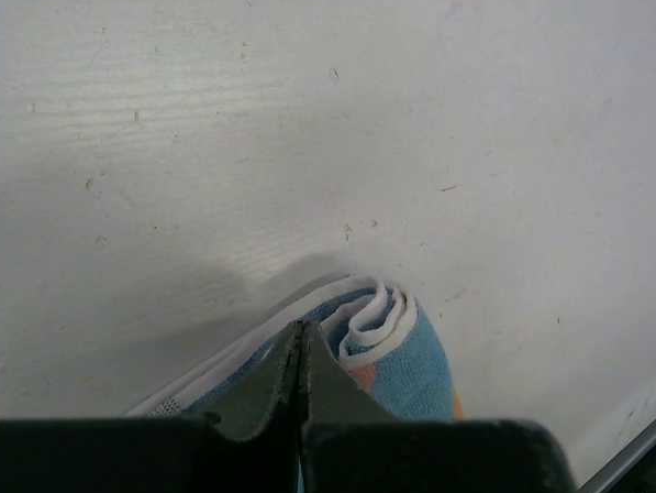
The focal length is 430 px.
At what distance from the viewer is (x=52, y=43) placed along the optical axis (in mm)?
127

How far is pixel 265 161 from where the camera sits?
0.166m

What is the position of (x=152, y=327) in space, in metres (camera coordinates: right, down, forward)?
(-0.063, 0.029, 0.154)

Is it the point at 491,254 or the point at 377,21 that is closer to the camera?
the point at 377,21

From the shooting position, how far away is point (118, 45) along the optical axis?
0.136 metres

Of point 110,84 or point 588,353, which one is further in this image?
point 588,353

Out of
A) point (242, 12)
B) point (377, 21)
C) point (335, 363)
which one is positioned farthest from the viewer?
point (377, 21)

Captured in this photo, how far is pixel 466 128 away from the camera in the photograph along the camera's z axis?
21.7 cm

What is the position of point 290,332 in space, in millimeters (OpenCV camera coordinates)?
(-11, 26, 130)

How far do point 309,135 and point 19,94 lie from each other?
96 millimetres

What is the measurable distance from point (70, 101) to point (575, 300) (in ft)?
1.018

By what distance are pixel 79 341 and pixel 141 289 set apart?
0.026m

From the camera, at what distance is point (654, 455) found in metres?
0.392

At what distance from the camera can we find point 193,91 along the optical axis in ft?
0.490

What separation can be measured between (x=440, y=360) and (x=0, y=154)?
17.7 centimetres

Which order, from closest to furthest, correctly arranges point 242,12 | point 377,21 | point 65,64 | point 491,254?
point 65,64 → point 242,12 → point 377,21 → point 491,254

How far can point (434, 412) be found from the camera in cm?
18.4

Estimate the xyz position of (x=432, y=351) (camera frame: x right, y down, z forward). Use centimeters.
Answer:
(4.6, 4.6, 18.6)

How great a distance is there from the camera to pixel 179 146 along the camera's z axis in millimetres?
150

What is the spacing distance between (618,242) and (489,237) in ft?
0.471

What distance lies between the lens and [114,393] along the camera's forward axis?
150mm

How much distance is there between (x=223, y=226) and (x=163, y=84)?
0.052 metres

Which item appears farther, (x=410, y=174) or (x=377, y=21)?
(x=410, y=174)
